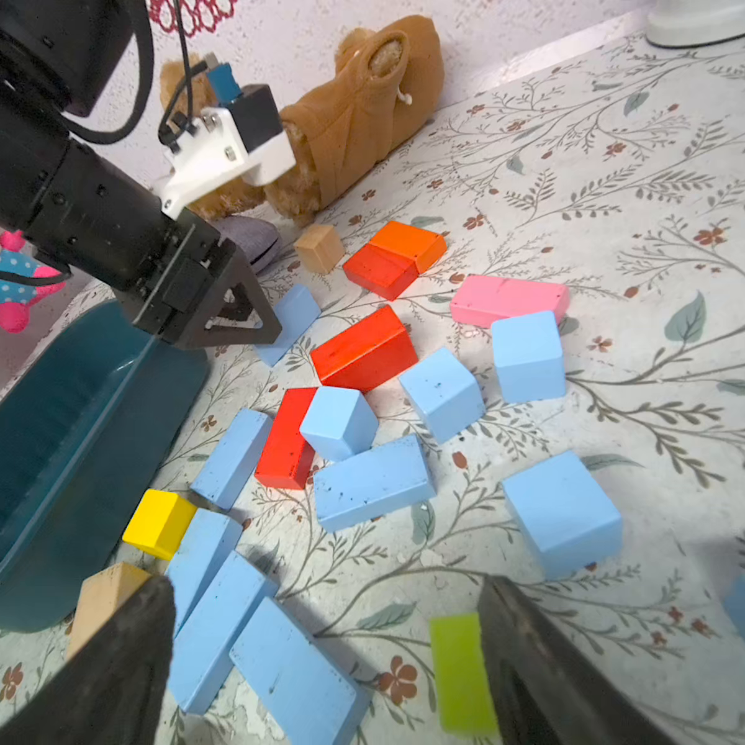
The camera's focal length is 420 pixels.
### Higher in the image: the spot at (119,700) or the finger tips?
The finger tips

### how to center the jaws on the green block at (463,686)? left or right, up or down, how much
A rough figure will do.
Right 2in, down 2in

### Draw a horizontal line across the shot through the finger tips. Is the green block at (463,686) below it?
Yes

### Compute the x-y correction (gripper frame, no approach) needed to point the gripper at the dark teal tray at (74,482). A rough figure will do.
Left 6in, down 3in

